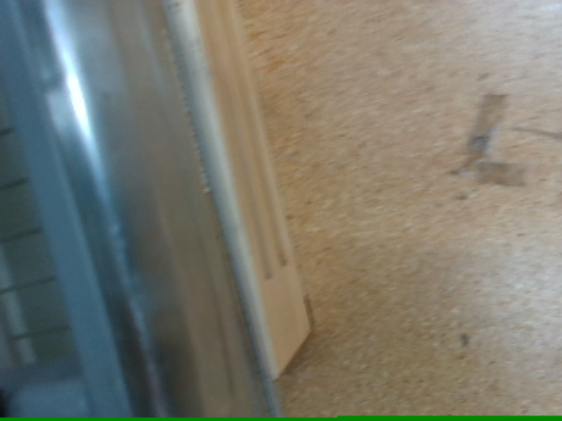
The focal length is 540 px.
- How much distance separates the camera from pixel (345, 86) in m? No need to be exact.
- Looks like 0.29 m.
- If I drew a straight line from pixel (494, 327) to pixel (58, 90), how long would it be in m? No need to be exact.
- My estimate is 0.23 m.
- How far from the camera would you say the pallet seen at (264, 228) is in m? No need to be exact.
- The camera is 0.27 m from the pallet seen at (264, 228).
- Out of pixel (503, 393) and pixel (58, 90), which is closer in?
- Should be pixel (58, 90).
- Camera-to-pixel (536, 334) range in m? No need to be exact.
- Approximately 0.28 m.
